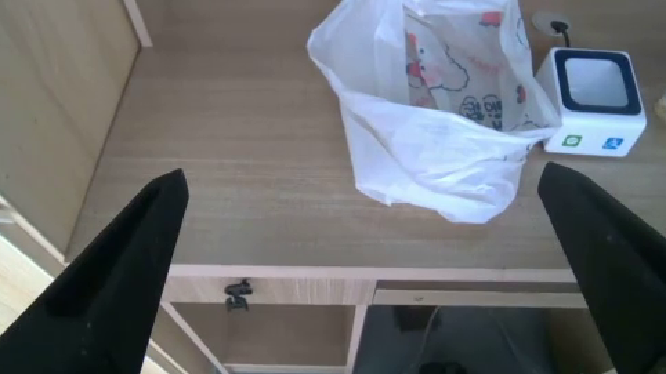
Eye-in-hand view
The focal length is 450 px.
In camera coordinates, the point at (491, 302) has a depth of 21.9 inches.
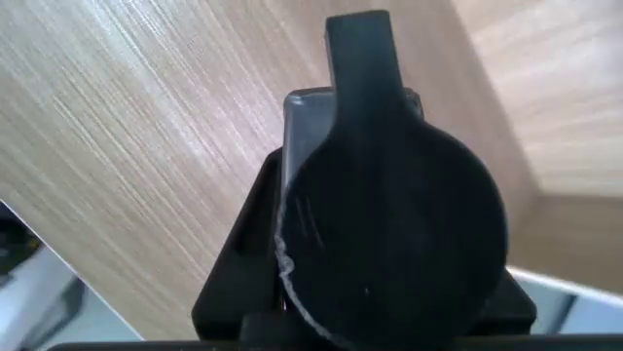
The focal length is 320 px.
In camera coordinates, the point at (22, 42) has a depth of 8.3 inches.
